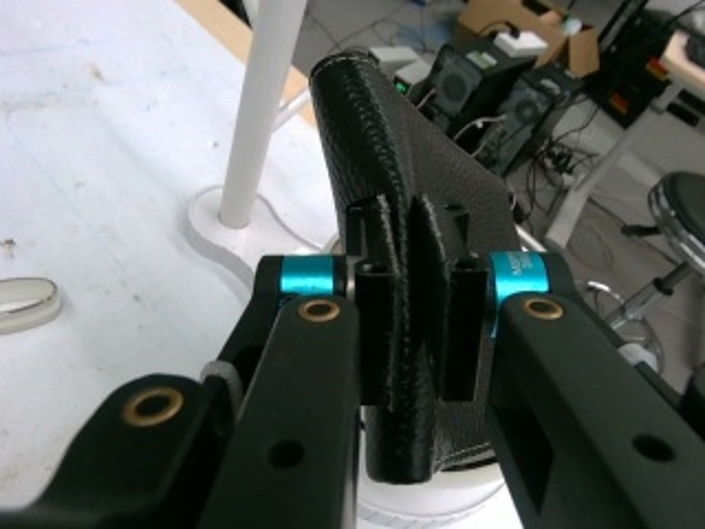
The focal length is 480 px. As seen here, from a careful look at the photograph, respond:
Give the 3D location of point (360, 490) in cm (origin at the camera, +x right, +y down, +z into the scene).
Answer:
(0.4, 10.9, 23.1)

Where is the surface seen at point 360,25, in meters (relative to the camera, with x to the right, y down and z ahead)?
(0.036, -1.076, 2.146)

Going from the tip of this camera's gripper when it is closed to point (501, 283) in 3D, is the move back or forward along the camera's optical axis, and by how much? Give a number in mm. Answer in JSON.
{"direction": "back", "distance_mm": 25}

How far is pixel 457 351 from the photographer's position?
0.093m

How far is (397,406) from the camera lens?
104mm

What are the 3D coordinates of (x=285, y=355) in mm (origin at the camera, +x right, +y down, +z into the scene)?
(-9, 13, 66)

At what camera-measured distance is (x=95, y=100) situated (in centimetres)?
35.9

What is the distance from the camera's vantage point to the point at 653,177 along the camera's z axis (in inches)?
81.52

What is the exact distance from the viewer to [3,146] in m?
0.306

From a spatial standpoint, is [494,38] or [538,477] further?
[494,38]

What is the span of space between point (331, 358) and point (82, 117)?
0.356 meters

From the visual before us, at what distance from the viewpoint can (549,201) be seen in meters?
1.727

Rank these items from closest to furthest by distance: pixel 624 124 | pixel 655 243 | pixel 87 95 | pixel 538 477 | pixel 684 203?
pixel 538 477 → pixel 87 95 → pixel 684 203 → pixel 655 243 → pixel 624 124

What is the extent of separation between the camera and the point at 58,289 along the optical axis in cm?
25.9

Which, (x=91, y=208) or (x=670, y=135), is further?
(x=670, y=135)

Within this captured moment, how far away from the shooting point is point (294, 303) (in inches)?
3.12

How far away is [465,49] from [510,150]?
1.221 feet

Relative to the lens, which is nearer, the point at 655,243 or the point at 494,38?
the point at 494,38

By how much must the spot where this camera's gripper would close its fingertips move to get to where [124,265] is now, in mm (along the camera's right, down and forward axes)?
(-144, -6, 168)

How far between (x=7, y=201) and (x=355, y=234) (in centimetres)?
26.7

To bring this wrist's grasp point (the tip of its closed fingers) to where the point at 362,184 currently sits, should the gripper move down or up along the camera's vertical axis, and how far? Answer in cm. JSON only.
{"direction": "up", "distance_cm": 2.7}

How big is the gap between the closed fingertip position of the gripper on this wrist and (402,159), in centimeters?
3.7

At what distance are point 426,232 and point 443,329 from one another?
0.87 inches

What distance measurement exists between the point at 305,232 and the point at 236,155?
0.289ft

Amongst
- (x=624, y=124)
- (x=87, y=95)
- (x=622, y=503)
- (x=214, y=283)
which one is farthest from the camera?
(x=624, y=124)

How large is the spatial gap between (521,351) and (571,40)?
2.523 meters

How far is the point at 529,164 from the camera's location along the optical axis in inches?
72.53
